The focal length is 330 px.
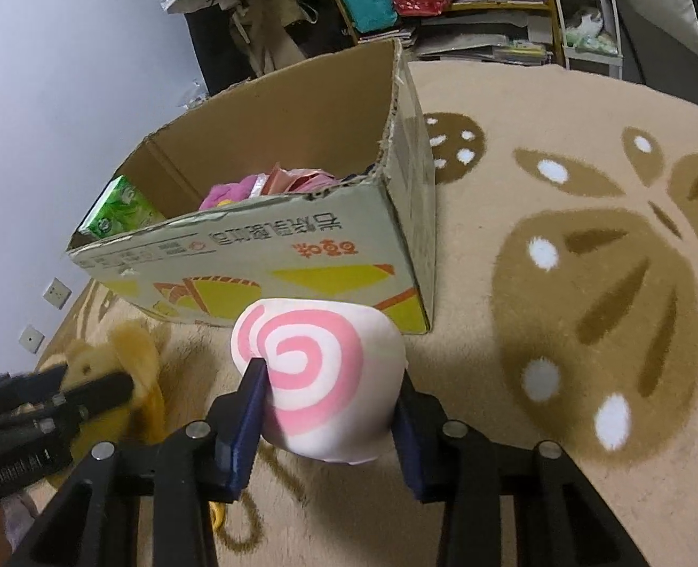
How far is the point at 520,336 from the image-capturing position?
0.16 m

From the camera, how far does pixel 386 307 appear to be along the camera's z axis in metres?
0.16

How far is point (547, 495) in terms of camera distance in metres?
0.05

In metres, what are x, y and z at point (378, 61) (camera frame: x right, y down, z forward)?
(0.021, -0.141, 0.175)

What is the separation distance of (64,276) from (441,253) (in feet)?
4.12

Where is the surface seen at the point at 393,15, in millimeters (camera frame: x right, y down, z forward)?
(155, -833, 772)

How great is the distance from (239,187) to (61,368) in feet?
0.64

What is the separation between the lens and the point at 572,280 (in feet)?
0.52

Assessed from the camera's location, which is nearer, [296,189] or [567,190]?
[296,189]

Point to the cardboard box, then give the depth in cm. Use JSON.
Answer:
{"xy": [273, 260], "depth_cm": 13.6}

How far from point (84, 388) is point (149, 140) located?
23.8cm

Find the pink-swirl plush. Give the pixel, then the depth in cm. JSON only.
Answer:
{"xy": [321, 377], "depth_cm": 10.1}

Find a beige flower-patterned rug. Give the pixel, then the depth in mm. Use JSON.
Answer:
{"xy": [594, 276], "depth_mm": 155}

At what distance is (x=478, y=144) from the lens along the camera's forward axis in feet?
0.82

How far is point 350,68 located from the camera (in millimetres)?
183

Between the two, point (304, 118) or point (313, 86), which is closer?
point (313, 86)

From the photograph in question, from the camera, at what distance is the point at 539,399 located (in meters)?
0.14

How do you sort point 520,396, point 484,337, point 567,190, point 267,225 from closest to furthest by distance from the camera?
point 267,225 → point 520,396 → point 484,337 → point 567,190

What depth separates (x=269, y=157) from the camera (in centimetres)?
26.2

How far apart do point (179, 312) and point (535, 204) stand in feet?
0.88
